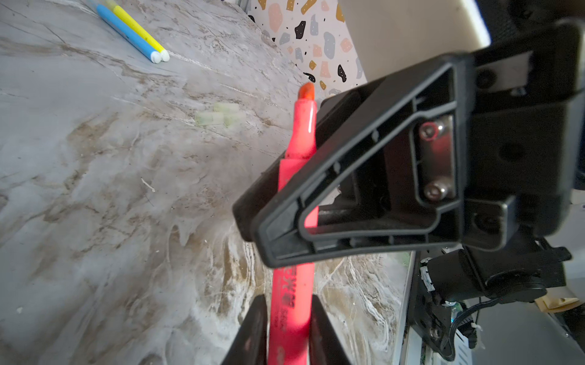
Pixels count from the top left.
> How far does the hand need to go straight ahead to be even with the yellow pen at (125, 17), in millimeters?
316 mm forward.
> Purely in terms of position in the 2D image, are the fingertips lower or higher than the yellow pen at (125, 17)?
In the 2D image, the fingertips appear lower than the yellow pen at (125, 17).
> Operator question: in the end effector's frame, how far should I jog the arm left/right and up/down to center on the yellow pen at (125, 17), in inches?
It's 9 in to the left and 7 in up in the gripper's frame.
